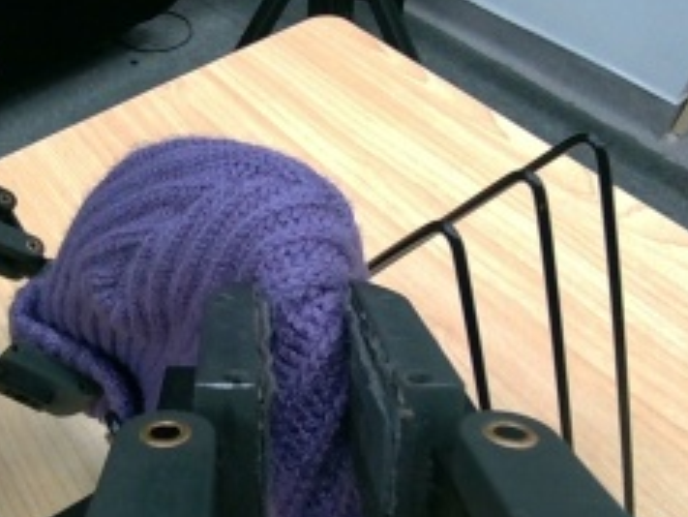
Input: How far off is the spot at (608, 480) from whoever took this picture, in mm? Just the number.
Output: 313
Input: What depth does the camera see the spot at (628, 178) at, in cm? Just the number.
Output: 132.6
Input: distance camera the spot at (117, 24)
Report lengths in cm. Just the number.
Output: 149.5
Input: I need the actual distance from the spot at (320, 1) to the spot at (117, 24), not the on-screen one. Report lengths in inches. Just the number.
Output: 19.4
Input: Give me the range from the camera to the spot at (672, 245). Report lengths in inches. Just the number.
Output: 16.3
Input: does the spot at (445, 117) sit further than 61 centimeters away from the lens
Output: No
